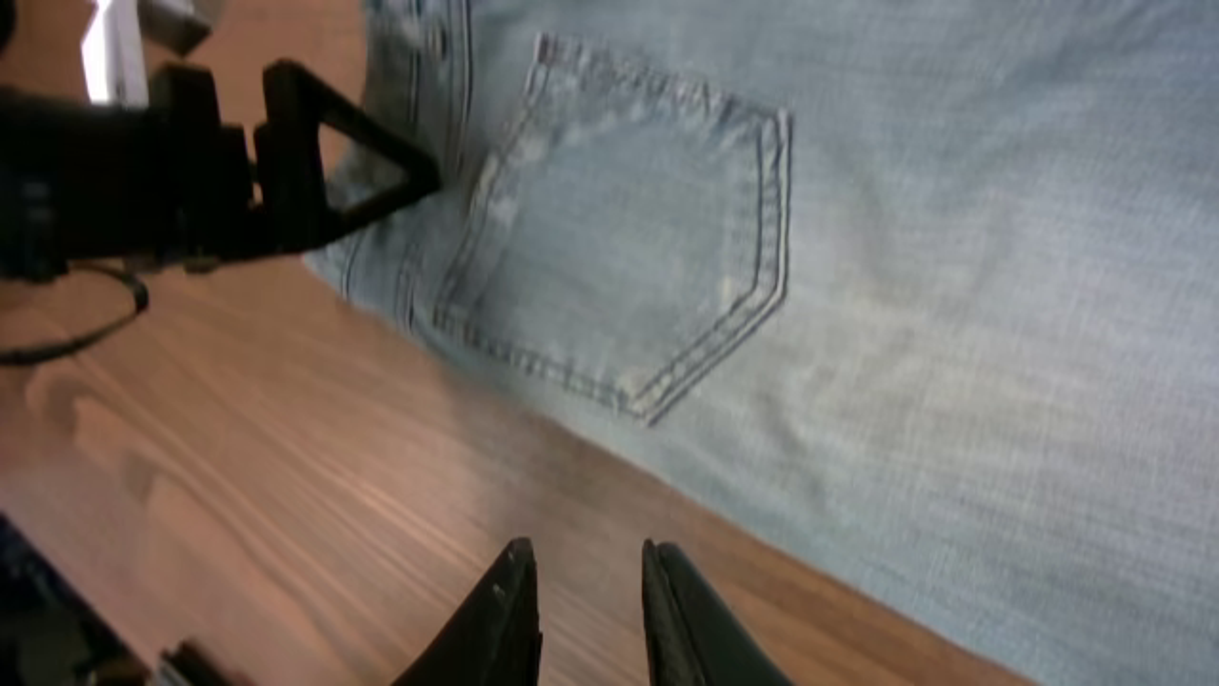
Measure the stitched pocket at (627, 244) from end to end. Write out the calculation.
True size ≈ 13.3 cm
Edge pixels: (572, 391), (691, 78)
Size in the image = sqrt((691 - 572)^2 + (391 - 78)^2) = 335 px
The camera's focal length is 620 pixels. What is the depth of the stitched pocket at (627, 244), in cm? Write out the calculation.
Depth = focal length * true size / size in the image = 620 * 13.3 / 335 = 24.6 cm
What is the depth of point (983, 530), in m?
0.20
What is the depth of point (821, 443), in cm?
22.7
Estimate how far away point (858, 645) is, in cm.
22.8
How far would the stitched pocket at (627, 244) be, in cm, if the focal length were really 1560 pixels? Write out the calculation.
Depth = focal length * true size / size in the image = 1560 * 13.3 / 335 = 61.9 cm
